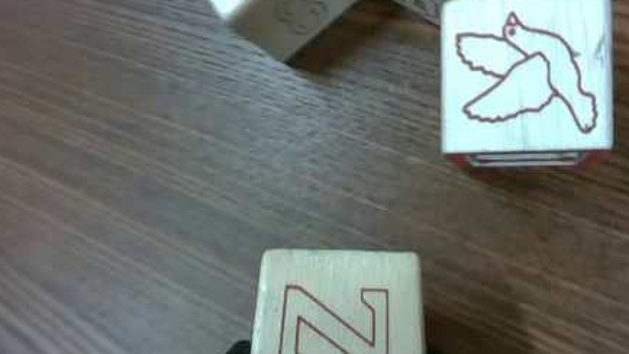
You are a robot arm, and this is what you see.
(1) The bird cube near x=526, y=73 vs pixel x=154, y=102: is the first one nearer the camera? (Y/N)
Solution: Y.
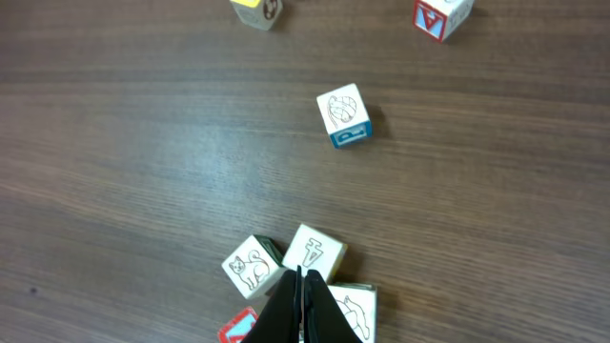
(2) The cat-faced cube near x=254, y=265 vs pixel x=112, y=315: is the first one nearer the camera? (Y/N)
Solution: Y.
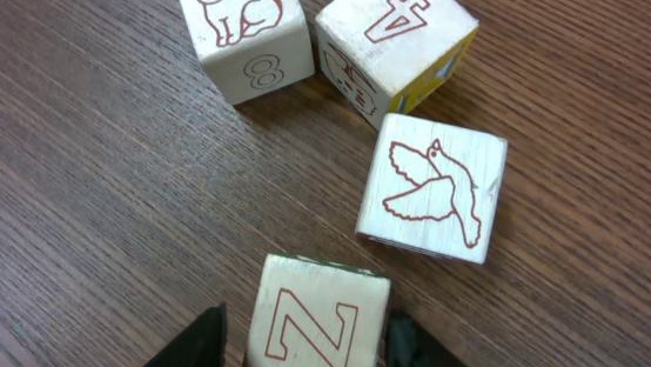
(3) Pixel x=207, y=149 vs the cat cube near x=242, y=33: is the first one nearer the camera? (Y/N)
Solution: N.
